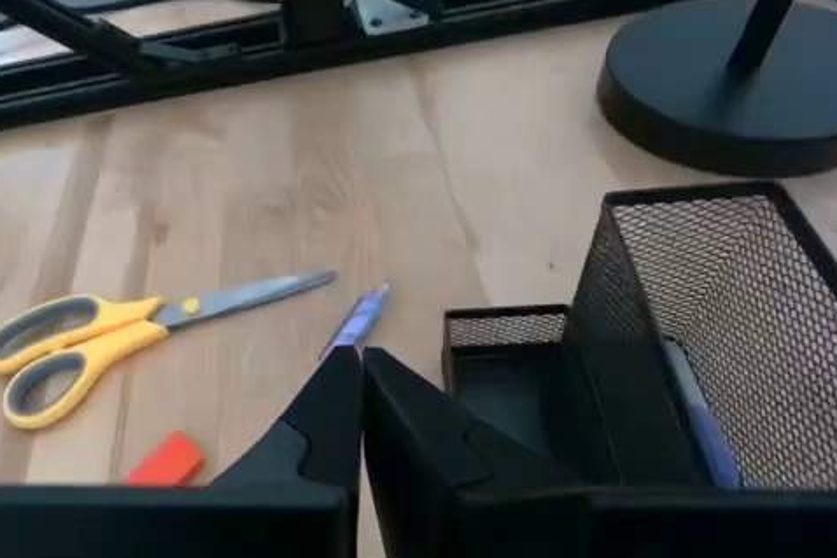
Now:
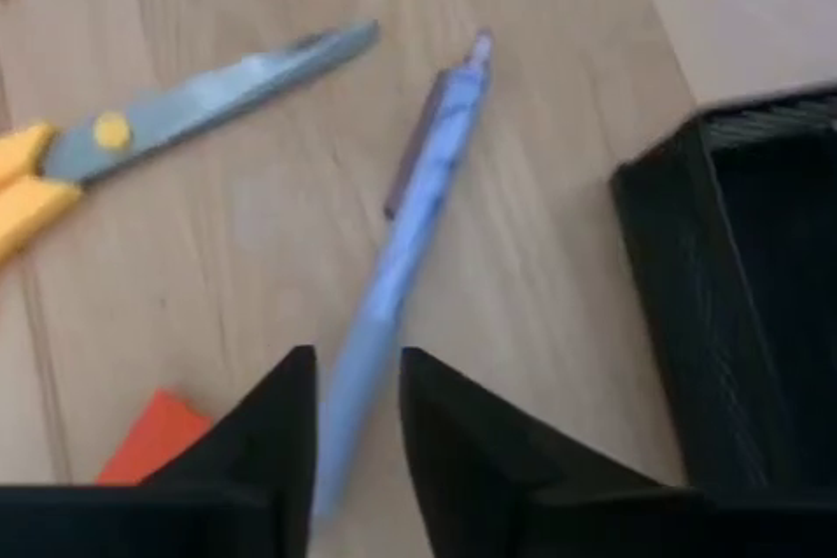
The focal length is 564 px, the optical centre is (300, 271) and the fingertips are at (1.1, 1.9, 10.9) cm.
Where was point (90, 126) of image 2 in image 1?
[181, 302]
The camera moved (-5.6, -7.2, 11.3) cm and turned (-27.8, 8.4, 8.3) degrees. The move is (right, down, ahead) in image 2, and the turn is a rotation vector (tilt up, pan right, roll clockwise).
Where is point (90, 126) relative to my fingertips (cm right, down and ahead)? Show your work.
In image 1: (181, 302)
Lens distortion: small
With the camera's turn undone = (181, 302) rotated by (27.8, -8.4, -8.3) degrees = (59, 35)
Shift in y = 35 - 126 = -91 px
Pixels from centre = 35 - 271 = -236 px
Depth = (focal length × move down - pixels from centre × move ahead) / shift = (564 × (-7.2) - (-236) × 11.3) / (-91) = (-4060.8 - (-2666.8)) / (-91) = -1394 / (-91) = 15.3 cm
Right of the camera = (x - centre x) × depth / focal length = (90 - 300) × 15.3 / 564 = -5.7 cm
Down from the camera = (y - centre y) × depth / focal length = (126 - 271) × 15.3 / 564 = -3.9 cm
Offset = (right, down, depth) - fingertips = (-5.7, -3.9, 15.3) - (1.1, 1.9, 10.9) = (-6.8, -5.8, 4.4) cm
Would closing now pinch that exact spot? no
